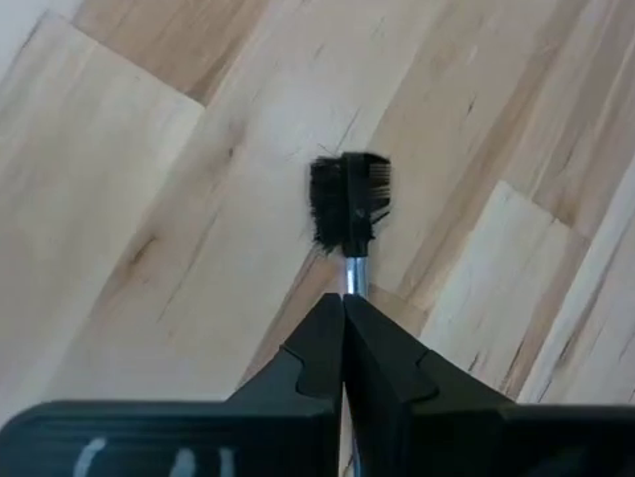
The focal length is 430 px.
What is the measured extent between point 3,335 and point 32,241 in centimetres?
2.4

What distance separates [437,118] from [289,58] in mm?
48

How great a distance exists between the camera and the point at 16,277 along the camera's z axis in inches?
4.03

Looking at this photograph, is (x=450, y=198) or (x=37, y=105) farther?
(x=450, y=198)

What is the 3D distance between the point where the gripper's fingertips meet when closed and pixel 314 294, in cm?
1.7

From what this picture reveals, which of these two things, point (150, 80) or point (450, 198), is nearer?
point (150, 80)

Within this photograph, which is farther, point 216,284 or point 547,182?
point 547,182

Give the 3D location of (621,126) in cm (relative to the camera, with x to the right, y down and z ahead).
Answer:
(10.7, -3.9, 15.2)

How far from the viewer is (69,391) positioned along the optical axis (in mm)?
107

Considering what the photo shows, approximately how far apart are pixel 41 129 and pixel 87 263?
0.034 meters

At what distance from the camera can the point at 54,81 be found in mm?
103

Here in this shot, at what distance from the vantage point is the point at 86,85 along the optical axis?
10.5 centimetres

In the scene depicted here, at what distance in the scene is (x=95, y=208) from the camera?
0.350 ft

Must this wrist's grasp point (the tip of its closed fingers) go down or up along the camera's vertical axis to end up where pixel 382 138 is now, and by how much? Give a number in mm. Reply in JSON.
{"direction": "up", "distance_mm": 50}

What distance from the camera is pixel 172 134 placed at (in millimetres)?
111

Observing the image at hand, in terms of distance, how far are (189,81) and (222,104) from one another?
10 mm

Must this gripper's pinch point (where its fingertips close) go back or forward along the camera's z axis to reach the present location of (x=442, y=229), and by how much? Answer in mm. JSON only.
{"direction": "forward", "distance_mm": 24}

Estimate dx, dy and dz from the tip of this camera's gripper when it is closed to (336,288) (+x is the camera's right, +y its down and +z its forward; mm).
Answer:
(-2, -6, 16)

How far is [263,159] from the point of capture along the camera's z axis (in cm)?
11.8

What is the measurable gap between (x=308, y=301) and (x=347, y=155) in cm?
4.3

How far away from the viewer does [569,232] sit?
0.148 m

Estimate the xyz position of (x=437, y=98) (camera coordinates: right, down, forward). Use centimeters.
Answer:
(3.6, -4.3, 13.2)

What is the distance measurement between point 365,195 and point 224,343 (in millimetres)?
57

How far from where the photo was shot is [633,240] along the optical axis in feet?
0.510

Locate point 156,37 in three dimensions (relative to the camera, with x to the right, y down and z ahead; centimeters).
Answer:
(-4.1, -5.1, 10.9)
